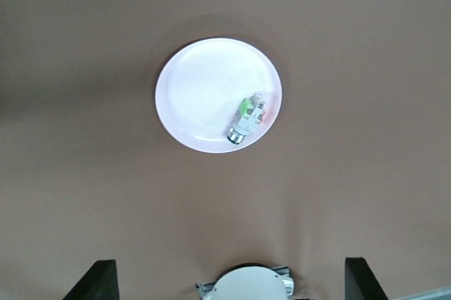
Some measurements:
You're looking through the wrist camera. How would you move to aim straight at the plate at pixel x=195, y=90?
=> 7.5 cm left, 6.4 cm up
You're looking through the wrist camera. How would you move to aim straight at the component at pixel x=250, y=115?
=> 0.5 cm right, 2.7 cm up
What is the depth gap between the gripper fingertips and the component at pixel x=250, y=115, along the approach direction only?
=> approximately 41.3 cm
